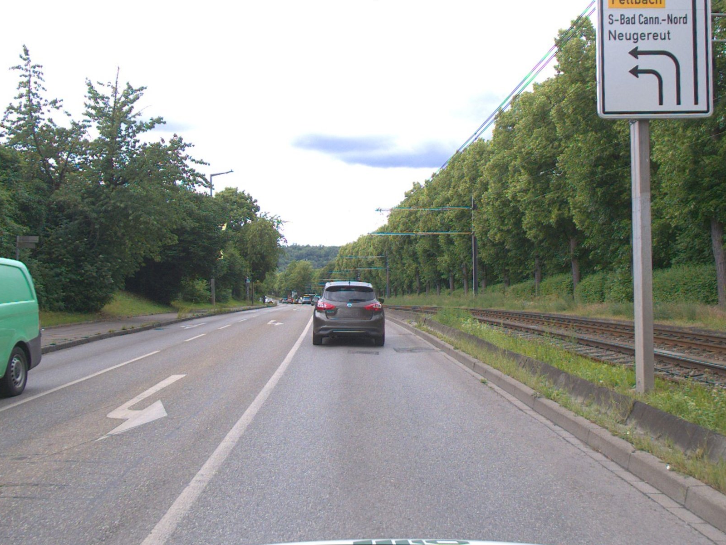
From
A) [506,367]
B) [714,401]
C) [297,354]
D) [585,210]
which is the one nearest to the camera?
[714,401]

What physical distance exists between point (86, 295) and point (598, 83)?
86.9 feet

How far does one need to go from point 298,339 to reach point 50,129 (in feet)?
62.5

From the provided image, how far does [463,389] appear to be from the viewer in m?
10.3

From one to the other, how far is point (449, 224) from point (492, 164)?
2208 cm

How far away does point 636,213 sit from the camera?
109ft

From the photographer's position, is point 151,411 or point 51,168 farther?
point 51,168

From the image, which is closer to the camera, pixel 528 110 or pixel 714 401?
pixel 714 401

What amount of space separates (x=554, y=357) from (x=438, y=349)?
21.0 ft

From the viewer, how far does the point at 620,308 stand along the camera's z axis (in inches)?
1154

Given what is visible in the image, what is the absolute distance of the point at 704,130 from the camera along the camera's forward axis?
2576 cm

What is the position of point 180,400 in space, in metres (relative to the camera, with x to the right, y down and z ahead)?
(-2.28, 1.53, 9.21)

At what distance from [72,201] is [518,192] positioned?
25.4 metres

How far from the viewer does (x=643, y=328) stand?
75.9ft

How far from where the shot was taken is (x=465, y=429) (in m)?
7.59

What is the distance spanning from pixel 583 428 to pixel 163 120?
89.6ft

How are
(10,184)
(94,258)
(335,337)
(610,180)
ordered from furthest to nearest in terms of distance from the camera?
(610,180) → (94,258) → (10,184) → (335,337)

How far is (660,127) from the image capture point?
27.1 m

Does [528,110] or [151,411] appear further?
[528,110]

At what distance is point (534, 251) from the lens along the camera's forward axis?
1901 inches

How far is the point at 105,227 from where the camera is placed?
32.3 meters

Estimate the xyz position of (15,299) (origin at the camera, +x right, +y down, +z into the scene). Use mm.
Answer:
(-4764, 345, 10120)

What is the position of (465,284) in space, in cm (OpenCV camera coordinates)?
(1032, 119, 7364)
